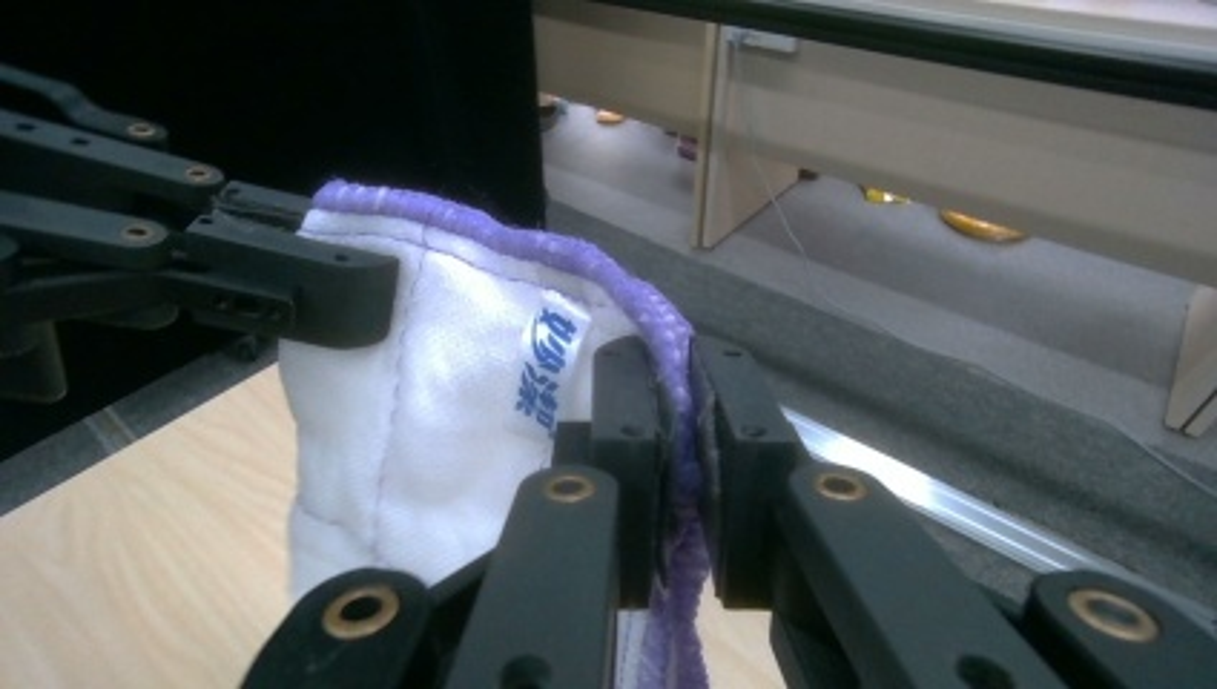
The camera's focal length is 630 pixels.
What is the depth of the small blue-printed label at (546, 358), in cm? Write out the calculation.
True size ≈ 2.4 cm
Opposite edges: (529, 416), (565, 298)
Size in pixels = sqrt((565 - 529)^2 + (416 - 298)^2) = 123 px
Distance from the camera = focal length * true size / size in pixels = 630 * 2.4 / 123 = 12.3 cm
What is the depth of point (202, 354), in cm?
146.1
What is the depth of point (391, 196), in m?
0.14
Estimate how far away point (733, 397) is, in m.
0.08
